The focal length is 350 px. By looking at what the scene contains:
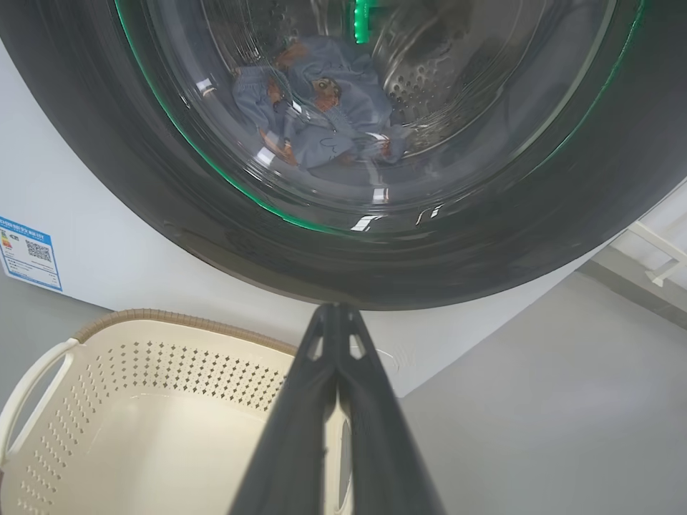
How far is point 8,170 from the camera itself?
292 mm

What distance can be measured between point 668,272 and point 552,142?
141.2 centimetres

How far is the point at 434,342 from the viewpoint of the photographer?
430mm

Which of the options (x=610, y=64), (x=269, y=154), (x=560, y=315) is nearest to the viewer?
(x=610, y=64)

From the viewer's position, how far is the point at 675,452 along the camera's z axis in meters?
0.793

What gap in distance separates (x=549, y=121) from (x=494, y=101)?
0.054 metres

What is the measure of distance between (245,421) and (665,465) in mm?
927

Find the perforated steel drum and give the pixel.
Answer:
[434, 78]

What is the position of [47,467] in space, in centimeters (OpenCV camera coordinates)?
(-24.8, 17.7, 28.8)

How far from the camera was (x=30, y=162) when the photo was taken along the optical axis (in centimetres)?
28.5

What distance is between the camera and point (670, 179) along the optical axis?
0.226 metres

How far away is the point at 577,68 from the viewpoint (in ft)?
0.735

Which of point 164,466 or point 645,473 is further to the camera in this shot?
point 645,473

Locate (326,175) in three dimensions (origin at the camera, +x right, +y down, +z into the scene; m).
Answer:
(-0.015, -0.075, 0.320)

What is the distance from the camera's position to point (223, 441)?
1.342ft

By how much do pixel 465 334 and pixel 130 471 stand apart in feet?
1.262

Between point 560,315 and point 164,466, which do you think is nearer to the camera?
point 164,466

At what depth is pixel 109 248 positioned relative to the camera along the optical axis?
35.2 cm
